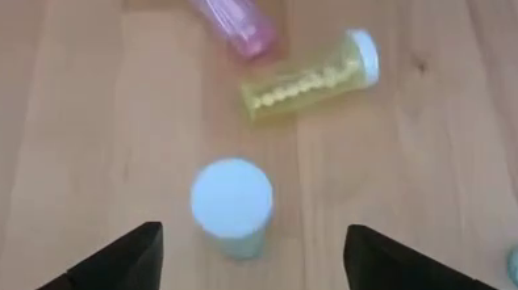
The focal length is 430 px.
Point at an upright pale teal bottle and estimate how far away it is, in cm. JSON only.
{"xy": [233, 206], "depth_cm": 13.4}
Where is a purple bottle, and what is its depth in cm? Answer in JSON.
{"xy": [222, 1], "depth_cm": 21.9}
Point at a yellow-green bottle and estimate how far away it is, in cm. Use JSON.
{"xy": [309, 80], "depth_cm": 20.0}
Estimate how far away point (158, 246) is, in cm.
9.9
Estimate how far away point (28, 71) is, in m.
0.24
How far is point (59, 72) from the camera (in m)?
0.23
